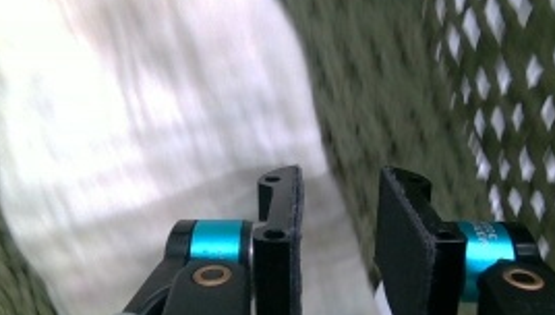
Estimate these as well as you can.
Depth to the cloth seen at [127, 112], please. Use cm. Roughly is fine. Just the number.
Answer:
13
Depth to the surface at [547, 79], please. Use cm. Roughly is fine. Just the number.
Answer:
11
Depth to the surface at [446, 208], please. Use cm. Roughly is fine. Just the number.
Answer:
14
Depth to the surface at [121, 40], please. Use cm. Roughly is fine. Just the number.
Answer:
13
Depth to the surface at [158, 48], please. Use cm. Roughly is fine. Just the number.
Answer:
13
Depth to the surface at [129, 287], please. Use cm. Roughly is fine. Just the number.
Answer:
12
